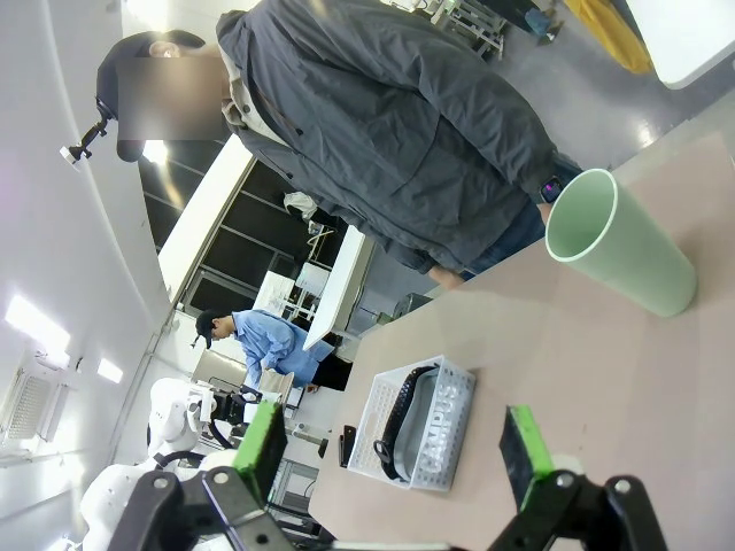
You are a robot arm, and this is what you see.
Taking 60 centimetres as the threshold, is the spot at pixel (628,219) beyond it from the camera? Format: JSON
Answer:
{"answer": false}
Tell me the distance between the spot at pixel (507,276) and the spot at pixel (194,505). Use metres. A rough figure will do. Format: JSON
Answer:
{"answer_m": 0.77}
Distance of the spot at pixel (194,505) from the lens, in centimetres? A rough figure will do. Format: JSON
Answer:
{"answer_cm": 9}
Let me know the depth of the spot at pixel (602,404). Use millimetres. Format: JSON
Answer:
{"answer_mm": 409}
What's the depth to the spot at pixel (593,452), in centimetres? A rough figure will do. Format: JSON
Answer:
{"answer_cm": 39}
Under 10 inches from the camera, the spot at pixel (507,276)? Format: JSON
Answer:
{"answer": false}
